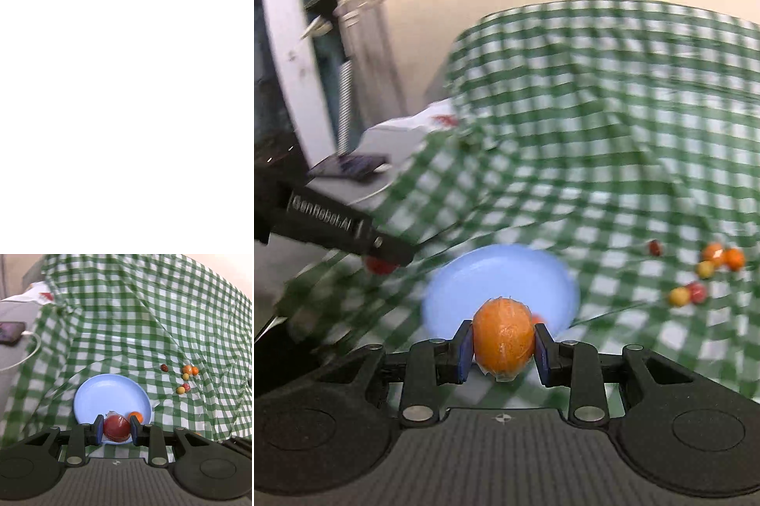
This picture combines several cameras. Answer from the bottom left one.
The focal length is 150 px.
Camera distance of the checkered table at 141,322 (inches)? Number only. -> 21.7
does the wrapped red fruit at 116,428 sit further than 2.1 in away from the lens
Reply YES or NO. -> YES
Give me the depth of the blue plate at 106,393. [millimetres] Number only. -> 385
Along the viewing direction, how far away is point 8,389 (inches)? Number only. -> 8.1
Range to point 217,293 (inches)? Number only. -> 22.5
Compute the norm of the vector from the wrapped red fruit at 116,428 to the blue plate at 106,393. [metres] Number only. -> 0.266
